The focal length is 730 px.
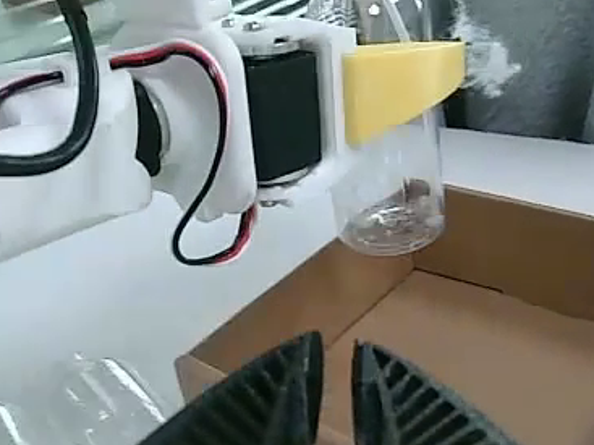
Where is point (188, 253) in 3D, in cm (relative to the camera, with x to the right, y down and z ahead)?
(-6.3, 1.8, 43.5)

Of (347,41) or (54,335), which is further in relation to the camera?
(54,335)

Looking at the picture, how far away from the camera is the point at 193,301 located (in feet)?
1.271

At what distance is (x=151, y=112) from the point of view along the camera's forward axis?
0.171 m

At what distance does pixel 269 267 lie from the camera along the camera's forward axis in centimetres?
40.3

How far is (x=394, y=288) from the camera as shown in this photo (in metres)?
0.364

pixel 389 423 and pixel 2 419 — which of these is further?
pixel 2 419

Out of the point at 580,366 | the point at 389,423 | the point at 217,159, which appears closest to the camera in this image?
the point at 389,423

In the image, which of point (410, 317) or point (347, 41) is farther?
point (410, 317)

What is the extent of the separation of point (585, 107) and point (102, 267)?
0.321 metres

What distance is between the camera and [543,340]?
1.022 ft

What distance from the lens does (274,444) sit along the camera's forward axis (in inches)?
4.15

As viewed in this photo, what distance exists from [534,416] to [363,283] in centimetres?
10.5

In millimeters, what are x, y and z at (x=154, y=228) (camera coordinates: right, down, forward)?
(-87, 4, 463)

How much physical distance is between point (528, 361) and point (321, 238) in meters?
0.154

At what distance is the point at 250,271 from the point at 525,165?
7.53 inches

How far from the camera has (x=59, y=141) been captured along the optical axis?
15.2 cm

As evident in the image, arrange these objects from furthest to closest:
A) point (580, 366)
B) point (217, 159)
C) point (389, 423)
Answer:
point (580, 366)
point (217, 159)
point (389, 423)

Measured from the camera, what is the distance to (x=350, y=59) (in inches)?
7.23

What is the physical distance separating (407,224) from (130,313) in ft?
0.636

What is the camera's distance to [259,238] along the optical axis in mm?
432

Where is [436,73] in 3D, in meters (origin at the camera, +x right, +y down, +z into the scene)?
(0.040, -0.043, 0.211)

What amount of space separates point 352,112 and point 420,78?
0.094 feet
